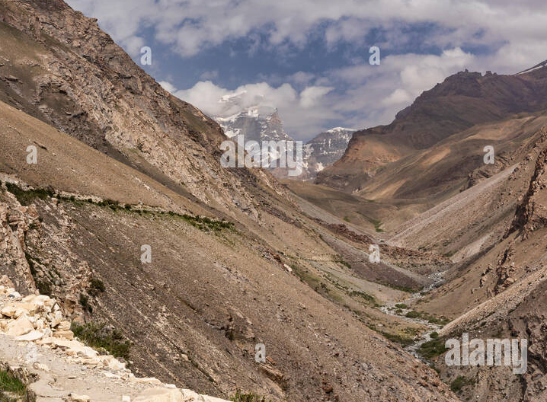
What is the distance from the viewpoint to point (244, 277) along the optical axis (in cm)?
4481

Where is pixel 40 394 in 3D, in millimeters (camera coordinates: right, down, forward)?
(-4119, 3426, 11273)

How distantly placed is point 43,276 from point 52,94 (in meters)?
48.6

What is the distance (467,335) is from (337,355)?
1028 inches

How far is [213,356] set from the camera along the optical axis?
1215 inches

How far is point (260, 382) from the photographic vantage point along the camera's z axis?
3178 centimetres

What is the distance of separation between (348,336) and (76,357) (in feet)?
111

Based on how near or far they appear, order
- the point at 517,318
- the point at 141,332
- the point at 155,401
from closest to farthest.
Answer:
the point at 155,401, the point at 141,332, the point at 517,318

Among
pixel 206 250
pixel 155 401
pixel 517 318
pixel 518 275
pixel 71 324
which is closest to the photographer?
pixel 155 401

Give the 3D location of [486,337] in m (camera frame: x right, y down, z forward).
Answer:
(19.45, 12.51, 59.09)

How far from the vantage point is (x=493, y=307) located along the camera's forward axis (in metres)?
65.6

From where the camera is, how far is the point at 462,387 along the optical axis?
5309cm

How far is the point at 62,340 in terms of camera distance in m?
15.2

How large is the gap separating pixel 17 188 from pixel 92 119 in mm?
38162

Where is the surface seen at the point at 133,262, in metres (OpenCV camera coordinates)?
(-7.88, 3.45, 35.85)

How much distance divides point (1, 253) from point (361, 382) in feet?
77.2

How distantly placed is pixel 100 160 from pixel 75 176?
10.2 metres

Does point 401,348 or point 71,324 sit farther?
point 401,348

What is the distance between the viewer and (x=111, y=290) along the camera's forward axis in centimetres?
3056

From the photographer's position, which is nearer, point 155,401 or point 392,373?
point 155,401

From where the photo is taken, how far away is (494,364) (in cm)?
5431

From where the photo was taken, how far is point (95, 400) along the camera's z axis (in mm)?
11707

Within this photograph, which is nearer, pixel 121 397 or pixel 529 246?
pixel 121 397
